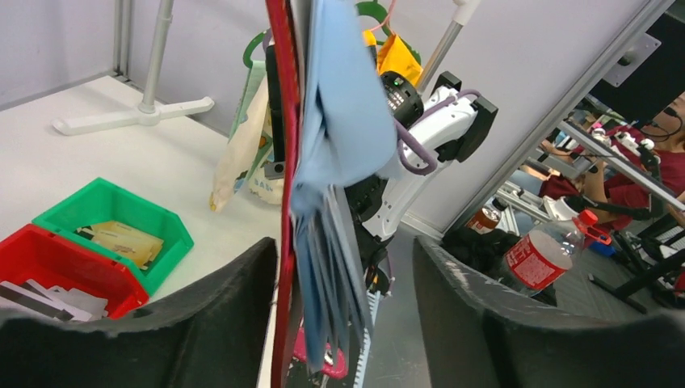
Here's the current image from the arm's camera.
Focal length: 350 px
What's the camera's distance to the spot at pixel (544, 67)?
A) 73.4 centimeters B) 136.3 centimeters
A) 73.4 centimeters
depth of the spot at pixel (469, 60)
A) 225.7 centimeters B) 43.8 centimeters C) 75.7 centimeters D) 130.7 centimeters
C) 75.7 centimeters
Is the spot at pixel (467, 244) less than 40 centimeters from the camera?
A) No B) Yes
A) No
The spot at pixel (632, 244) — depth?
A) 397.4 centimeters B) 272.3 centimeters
A) 397.4 centimeters
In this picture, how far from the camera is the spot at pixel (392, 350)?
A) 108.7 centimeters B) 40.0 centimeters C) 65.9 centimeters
C) 65.9 centimeters
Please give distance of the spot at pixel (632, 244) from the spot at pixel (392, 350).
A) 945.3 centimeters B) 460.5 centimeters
B) 460.5 centimeters
